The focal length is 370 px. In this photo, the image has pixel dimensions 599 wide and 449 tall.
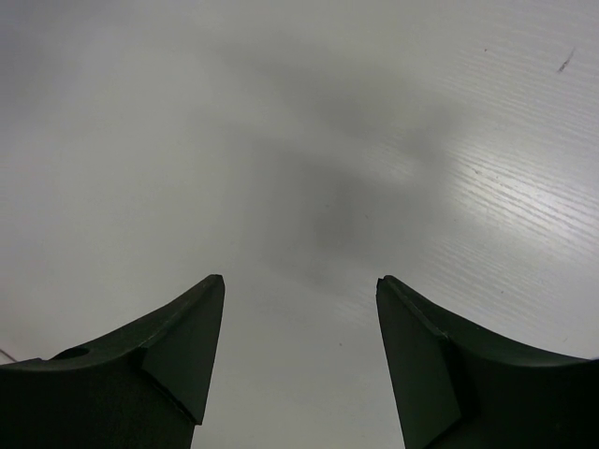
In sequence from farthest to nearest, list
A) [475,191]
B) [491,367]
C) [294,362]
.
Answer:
[294,362] > [475,191] > [491,367]

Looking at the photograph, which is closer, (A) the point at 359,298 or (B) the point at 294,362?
(A) the point at 359,298

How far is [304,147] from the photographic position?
276 mm

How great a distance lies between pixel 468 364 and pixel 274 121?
24.2 centimetres

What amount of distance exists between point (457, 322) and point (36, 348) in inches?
19.28

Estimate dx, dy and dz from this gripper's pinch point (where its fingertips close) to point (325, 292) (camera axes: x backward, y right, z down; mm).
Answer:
(-145, 18, 29)

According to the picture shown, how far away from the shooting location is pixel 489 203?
0.24m

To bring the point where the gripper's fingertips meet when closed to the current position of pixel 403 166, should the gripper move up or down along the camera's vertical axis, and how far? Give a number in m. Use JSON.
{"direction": "up", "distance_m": 0.066}

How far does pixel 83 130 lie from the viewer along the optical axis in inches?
13.22

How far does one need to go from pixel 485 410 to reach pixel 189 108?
0.30 meters

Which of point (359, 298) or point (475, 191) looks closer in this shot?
point (475, 191)

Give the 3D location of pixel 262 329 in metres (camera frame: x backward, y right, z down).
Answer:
(-0.319, -0.038, 0.087)

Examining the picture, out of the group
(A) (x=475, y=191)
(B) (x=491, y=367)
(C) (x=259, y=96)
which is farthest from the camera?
(C) (x=259, y=96)

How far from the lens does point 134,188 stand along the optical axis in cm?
33.1

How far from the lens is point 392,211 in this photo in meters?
0.27

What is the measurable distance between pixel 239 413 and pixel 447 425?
31.3cm

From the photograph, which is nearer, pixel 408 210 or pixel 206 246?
pixel 408 210

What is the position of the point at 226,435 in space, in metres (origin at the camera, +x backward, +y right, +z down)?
(-0.356, -0.078, 0.202)

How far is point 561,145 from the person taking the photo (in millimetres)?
226

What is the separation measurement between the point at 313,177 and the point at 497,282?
151 millimetres

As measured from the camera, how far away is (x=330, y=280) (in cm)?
29.0

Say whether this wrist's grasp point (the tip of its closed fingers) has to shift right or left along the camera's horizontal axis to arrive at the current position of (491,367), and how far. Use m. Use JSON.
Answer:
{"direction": "right", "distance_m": 0.034}

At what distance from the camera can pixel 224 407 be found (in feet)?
1.15

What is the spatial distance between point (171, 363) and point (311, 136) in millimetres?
212

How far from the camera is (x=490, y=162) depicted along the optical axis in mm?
240

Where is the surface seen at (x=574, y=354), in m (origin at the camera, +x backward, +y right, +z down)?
(-0.247, 0.182, 0.085)

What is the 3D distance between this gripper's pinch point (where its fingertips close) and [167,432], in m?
0.07
